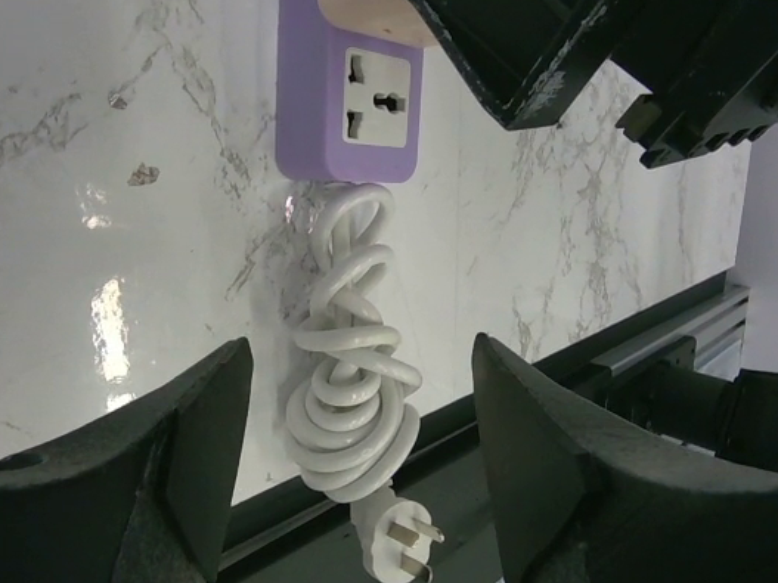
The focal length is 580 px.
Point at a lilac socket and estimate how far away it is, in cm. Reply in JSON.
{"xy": [313, 151], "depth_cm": 20.9}
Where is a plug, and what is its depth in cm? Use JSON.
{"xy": [397, 533], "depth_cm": 23.8}
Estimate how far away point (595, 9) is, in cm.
10.6
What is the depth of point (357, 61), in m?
0.210
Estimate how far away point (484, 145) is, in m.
0.316
